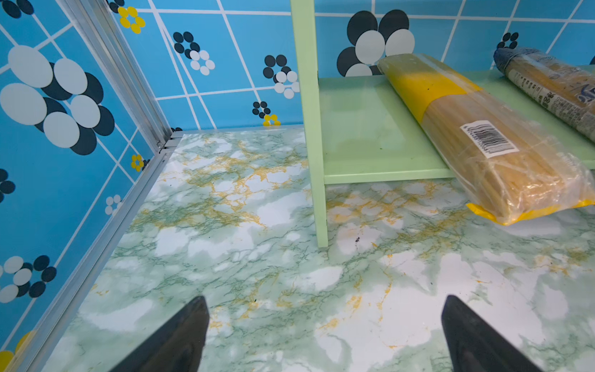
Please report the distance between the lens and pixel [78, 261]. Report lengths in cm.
Roughly 39.3 centimetres.

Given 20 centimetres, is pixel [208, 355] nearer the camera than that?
no

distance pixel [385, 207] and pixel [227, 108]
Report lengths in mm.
Approximately 374 millimetres.

